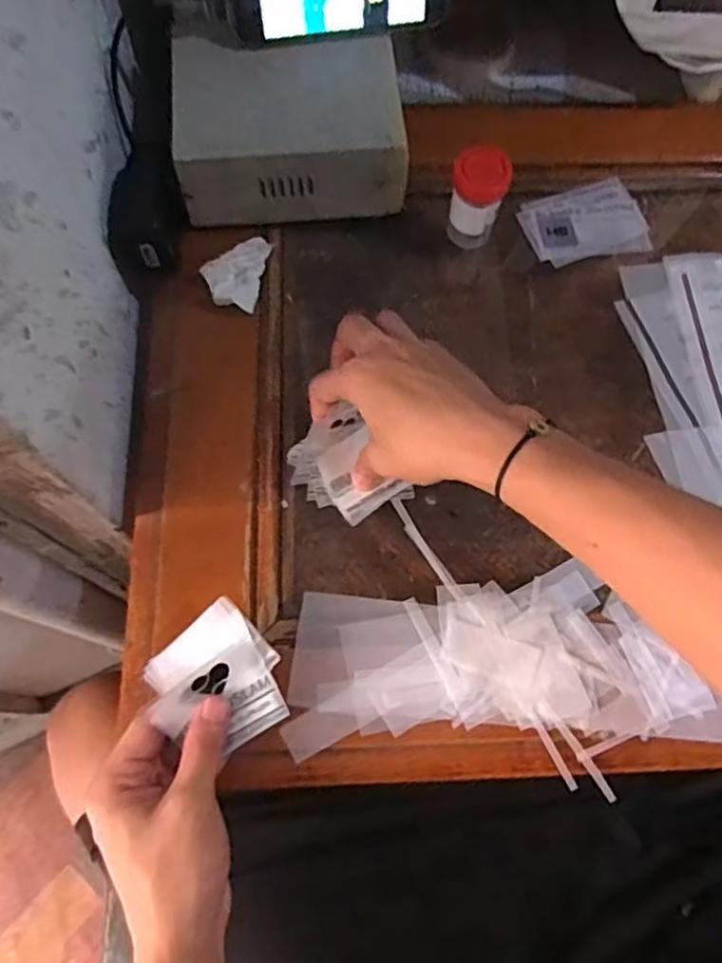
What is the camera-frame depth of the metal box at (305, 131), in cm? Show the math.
Edge pixels: (172, 131), (406, 131)
True size across the view ≈ 18.6 cm
Apparent size = 406 − 172 = 234 px
Focal length ≈ 670 px
Distance from the camera = focal length × true size ÷ apparent size = 670 × 18.6 ÷ 234 = 53.3 cm
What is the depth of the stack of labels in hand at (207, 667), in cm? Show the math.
Edge pixels: (165, 735), (270, 644)
True size across the view ≈ 8.2 cm
Apparent size = √((270 − 165)² + (735 − 644)²) = 139 px
Distance from the camera = focal length × true size ÷ apparent size = 670 × 8.2 ÷ 139 = 39.5 cm
